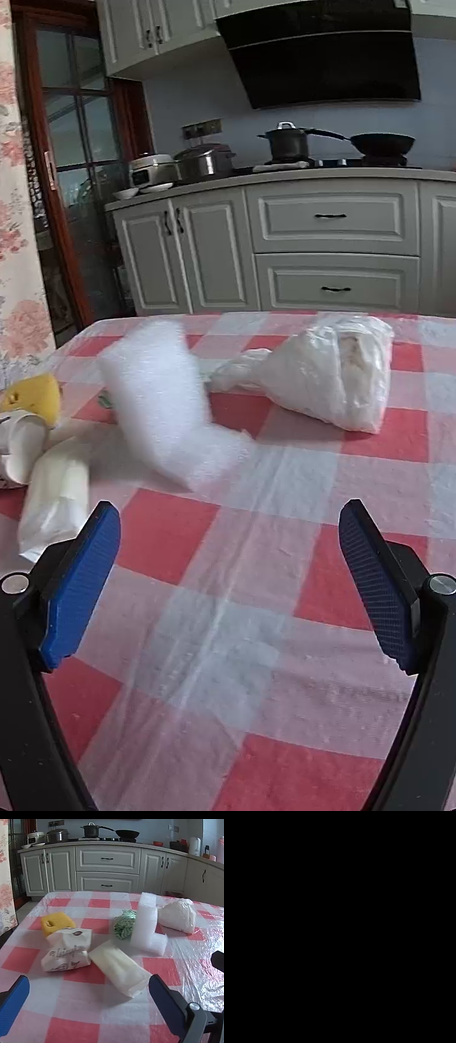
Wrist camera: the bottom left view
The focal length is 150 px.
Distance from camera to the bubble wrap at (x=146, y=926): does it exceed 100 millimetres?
yes
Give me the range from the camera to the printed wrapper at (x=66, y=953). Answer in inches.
6.9
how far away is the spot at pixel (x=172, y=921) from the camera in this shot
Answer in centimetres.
28.8
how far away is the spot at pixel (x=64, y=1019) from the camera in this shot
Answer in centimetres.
13.8
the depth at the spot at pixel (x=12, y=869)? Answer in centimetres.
157.4
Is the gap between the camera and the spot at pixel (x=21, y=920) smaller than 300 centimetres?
yes
